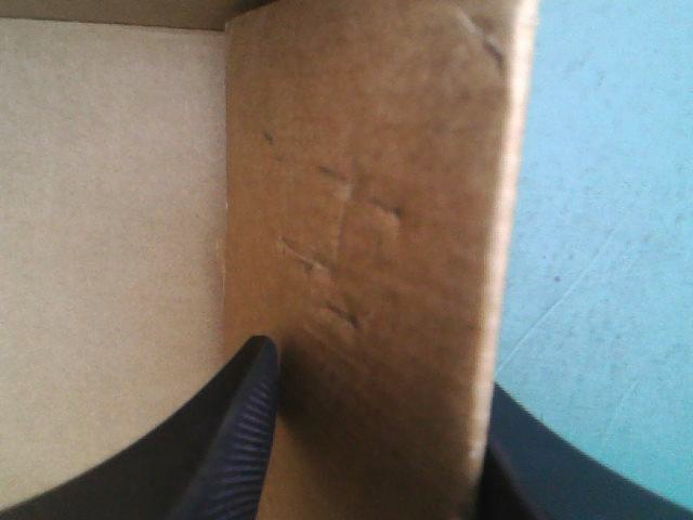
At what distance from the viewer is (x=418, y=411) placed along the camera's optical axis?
0.09 meters

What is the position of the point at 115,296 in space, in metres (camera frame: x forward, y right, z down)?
(0.185, -0.079, 0.021)

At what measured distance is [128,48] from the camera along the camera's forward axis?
178mm

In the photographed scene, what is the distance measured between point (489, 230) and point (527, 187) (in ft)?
0.40

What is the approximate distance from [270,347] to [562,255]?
0.12 metres

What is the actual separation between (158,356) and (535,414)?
0.14m

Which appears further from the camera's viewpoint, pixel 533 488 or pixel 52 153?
pixel 52 153

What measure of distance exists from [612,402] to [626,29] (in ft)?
0.42

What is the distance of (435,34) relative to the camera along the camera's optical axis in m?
0.08

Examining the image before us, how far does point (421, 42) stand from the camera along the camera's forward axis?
7.9 centimetres

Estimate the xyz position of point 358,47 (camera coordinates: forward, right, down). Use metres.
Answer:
(0.093, 0.002, -0.032)

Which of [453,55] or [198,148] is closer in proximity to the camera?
[453,55]

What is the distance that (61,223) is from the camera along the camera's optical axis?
18.3 centimetres

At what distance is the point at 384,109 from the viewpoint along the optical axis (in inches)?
3.46

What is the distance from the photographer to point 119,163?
18.3cm

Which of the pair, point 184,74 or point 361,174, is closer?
point 361,174

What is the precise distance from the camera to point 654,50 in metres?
0.18
